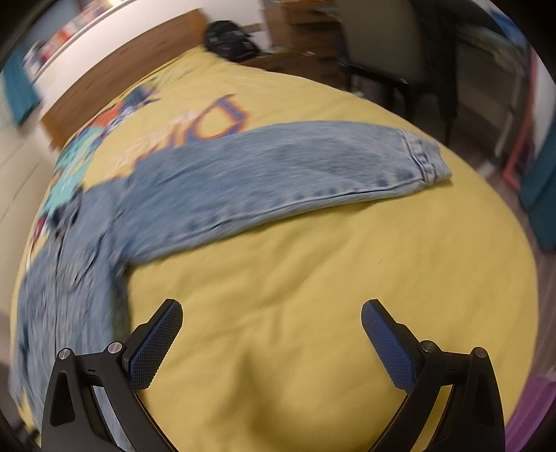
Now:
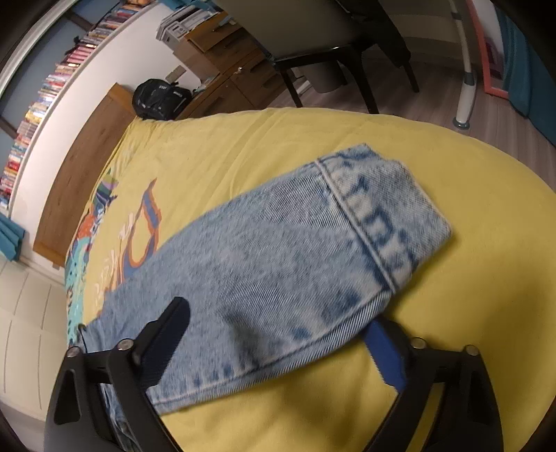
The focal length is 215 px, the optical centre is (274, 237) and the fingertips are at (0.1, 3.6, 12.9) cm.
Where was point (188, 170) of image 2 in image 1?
[282, 98]
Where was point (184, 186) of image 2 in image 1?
[280, 106]
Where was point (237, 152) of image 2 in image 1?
[333, 105]
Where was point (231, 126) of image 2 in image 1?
[322, 89]
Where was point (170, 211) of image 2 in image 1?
[262, 114]
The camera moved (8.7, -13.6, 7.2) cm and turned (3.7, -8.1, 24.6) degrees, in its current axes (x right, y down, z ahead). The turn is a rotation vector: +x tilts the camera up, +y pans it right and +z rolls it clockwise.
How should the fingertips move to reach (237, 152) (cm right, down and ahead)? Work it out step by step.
Same point in image 1: (333, 105)
Lens distortion: noticeable, but triangulation still works here
Corrected for the turn = (333, 105) rotated by (-3.7, 8.1, -24.6) degrees = (305, 101)
Shift in x = 305 − 237 = 68 px
Pixels from centre = 305 − 274 = 31 px
Depth = (focal length × move right − pixels from centre × move ahead) / shift = (215 × 8.7 − 31 × 7.2) / 68 = (1870.5 − 223.2) / 68 = 1647.3 / 68 = 24.2 cm
Right of the camera ≈ -4.4 cm
Down from the camera ≈ -10.4 cm
From the fingertips = (right, down, depth) − fingertips = (-4.4, -10.4, 24.2) − (0.1, 3.6, 12.9) = (-4.5, -14.0, 11.3) cm
Is that point where the fingertips would close? no
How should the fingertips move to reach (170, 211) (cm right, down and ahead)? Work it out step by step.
Same point in image 1: (262, 114)
Lens distortion: noticeable, but triangulation still works here
Corrected for the turn = (262, 114) rotated by (-3.7, 8.1, -24.6) degrees = (246, 142)
Shift in x = 246 − 170 = 76 px
Pixels from centre = 246 − 274 = -28 px
Depth = (focal length × move right − pixels from centre × move ahead) / shift = (215 × 8.7 − (-28) × 7.2) / 76 = (1870.5 − (-201.6)) / 76 = 2072.1 / 76 = 27.3 cm
Right of the camera ≈ -14.5 cm
Down from the camera ≈ -3.7 cm
From the fingertips = (right, down, depth) − fingertips = (-14.5, -3.7, 27.3) − (0.1, 3.6, 12.9) = (-14.6, -7.3, 14.4) cm
Is that point where the fingertips would close? no
